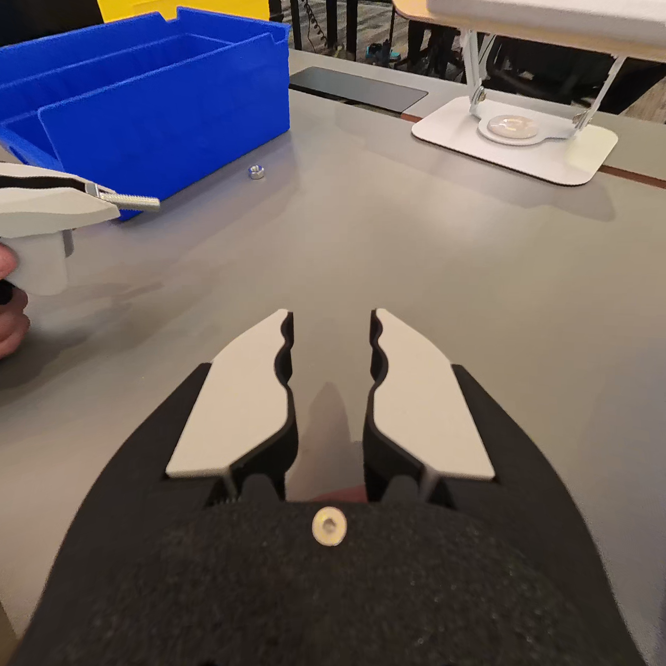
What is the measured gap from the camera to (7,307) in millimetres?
185

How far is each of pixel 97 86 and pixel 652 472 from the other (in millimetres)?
661

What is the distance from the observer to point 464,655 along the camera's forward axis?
3.7cm

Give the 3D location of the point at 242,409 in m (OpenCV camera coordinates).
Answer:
(-0.025, 0.021, 0.076)

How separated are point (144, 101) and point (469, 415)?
35.5cm

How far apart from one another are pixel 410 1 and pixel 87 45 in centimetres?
38.3

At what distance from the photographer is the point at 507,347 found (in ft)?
0.671

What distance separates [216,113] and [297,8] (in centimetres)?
100.3

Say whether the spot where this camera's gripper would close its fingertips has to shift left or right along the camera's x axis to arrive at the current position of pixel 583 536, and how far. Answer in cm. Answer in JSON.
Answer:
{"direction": "right", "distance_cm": 4.7}

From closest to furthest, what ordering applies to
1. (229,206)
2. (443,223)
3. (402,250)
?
(402,250), (443,223), (229,206)

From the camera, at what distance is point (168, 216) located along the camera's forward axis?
0.985ft

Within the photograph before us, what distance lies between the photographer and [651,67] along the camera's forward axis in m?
1.167

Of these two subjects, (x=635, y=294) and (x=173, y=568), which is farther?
(x=635, y=294)

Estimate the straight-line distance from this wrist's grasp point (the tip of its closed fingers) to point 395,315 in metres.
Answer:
0.095

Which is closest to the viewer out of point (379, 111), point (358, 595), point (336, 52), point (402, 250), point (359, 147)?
point (358, 595)

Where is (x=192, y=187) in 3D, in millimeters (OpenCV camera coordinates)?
(-166, -172, 331)

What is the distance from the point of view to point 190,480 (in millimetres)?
60

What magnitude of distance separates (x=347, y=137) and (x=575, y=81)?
53.10 inches

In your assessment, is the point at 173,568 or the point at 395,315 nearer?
the point at 173,568

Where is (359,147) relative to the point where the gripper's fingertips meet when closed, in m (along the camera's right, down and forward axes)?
(0.035, -0.238, 0.230)

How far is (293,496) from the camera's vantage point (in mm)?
157

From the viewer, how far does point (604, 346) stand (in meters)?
0.203

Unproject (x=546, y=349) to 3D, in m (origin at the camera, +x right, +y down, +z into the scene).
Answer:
(0.155, 0.012, 0.203)

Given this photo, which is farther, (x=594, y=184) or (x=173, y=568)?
(x=594, y=184)

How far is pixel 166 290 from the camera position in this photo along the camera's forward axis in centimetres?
24.3

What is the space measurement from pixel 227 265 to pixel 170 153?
14.9 cm

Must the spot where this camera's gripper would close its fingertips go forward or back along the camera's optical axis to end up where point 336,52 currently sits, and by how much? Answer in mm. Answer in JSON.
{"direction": "forward", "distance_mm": 2218}
